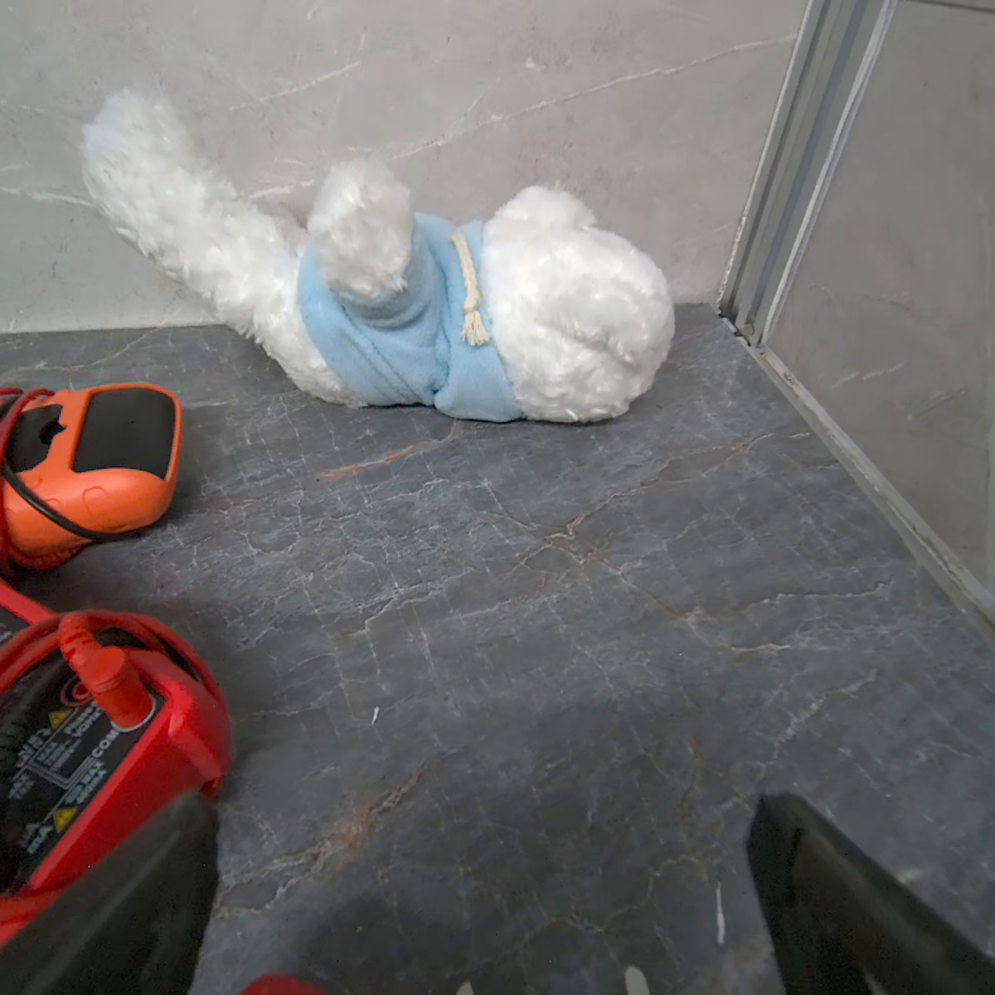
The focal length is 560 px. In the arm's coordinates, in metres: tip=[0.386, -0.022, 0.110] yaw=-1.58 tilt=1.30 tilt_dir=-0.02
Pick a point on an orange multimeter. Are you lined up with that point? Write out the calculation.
Orange multimeter: pixel (7, 474)
Where the gripper would land if it went straight down: (487, 956)
Offset right in the image ≈ -0.198 m
Offset up in the image ≈ 0.137 m
Image right, in the arm's axes = (cos(yaw), sin(yaw)) = (cos(-1.58), sin(-1.58)) = (-0.009, -1.000)
Image up, in the arm's axes = (-sin(yaw), cos(yaw)) = (1.000, -0.009)
Move = offset right × image right + offset up × image up = -0.198 × (-0.009, -1.000) + 0.137 × (1.000, -0.009) = (0.139, 0.197) m
Goal = tip + move = (0.386, -0.022) + (0.139, 0.197) = (0.525, 0.175) m
Distance to move = √(0.139² + 0.197²) = 0.241 m
Lined up (within 0.02 m)? 0.241 ≥ 0.02, so no
